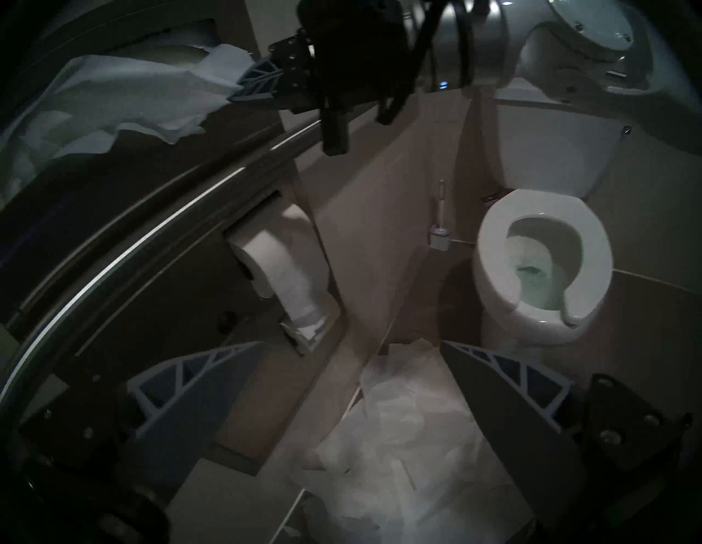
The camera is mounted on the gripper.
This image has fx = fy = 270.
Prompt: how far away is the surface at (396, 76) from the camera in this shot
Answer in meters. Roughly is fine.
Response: 0.18

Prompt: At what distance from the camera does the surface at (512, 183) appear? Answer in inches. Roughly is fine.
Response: 34

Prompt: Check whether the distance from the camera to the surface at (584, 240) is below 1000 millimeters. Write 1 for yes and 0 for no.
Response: 1

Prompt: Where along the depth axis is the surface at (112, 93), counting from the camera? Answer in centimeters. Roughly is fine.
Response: 17

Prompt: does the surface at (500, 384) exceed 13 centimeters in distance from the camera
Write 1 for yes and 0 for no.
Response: 0

